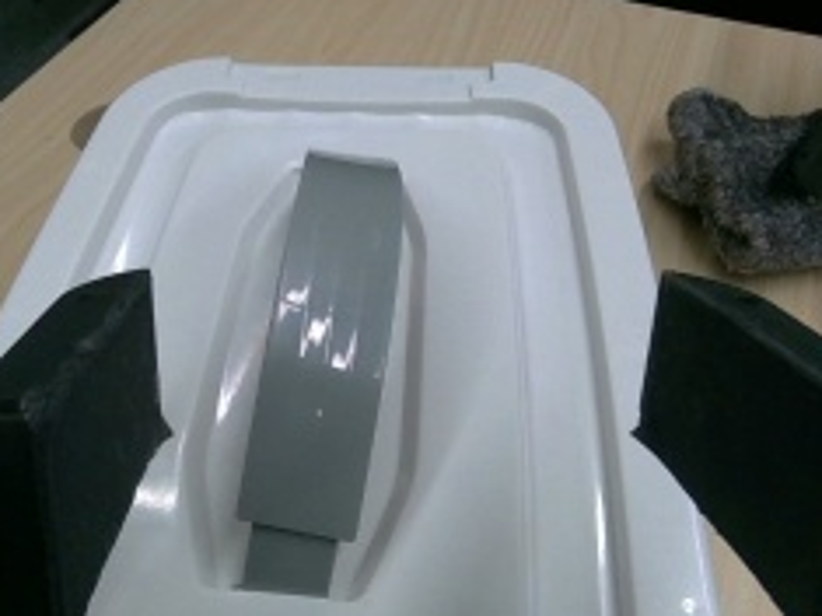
Operator: What is the longest measurement of the grey handle, in millimeters? No need to be exact. Don't use digits.
Robot: Ninety-seven millimetres.
Operator: need width of the grey handle
I need it in millimeters. No need to be exact. Don't use digits.
Robot: Twenty-four millimetres.
Operator: How far is the grey handle from where the picture was taken, in millimeters? No need to be exact. Don't use digits.
Robot: One hundred fifty-three millimetres.
